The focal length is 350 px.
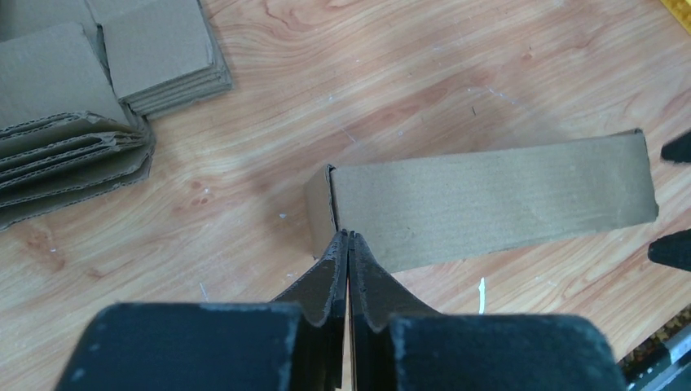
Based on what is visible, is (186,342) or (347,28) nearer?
(186,342)

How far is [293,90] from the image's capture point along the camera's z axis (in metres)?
0.244

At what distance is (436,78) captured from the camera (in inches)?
10.62

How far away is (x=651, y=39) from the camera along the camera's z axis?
322 millimetres

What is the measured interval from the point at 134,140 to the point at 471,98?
23.3 centimetres

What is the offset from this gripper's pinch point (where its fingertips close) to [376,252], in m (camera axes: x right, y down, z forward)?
(0.012, 0.006, 0.005)

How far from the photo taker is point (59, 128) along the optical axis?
5.67 inches

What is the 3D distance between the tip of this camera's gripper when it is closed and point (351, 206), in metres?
0.015

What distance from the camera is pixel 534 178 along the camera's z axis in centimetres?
17.5

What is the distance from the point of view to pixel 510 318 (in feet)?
0.111

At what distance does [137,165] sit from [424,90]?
19.8cm

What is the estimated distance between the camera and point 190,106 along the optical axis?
22.8 centimetres

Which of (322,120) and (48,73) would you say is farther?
(322,120)

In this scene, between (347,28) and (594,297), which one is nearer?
(347,28)

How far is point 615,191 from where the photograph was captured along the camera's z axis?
0.186 m

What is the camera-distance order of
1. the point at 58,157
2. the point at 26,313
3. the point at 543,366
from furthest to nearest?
the point at 26,313
the point at 58,157
the point at 543,366

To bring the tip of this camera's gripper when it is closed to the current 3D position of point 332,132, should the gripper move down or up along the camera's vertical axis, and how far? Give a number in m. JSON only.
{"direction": "up", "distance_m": 0.064}

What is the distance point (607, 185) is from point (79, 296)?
30.6cm

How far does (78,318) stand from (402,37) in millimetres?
285

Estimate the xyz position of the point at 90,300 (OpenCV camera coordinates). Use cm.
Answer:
(-15.6, 6.1, 20.9)

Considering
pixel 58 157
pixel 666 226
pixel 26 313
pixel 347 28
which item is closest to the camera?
pixel 58 157

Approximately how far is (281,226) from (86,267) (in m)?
0.118

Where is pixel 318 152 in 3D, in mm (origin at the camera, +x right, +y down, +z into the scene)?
(-23, -32, 246)

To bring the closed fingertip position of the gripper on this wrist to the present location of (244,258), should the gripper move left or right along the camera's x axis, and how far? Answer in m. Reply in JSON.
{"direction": "left", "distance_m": 0.069}

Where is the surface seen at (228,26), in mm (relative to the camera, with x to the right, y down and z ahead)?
(-84, -117, 237)

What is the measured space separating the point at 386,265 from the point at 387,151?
12.1 centimetres

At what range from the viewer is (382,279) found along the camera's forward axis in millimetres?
94
